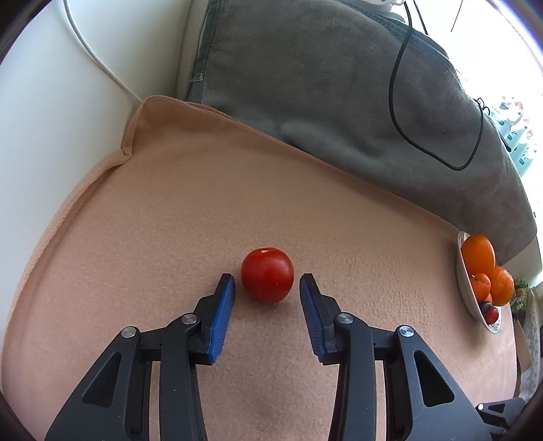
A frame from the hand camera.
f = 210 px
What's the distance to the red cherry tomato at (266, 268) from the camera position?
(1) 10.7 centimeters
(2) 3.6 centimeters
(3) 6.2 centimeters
(1)

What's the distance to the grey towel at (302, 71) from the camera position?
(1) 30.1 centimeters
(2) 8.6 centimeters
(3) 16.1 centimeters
(3)

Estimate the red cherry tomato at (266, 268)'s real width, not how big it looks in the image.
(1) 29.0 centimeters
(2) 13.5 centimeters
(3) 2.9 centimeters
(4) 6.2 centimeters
(3)

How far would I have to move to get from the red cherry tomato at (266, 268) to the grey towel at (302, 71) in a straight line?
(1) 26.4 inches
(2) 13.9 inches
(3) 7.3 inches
(3)

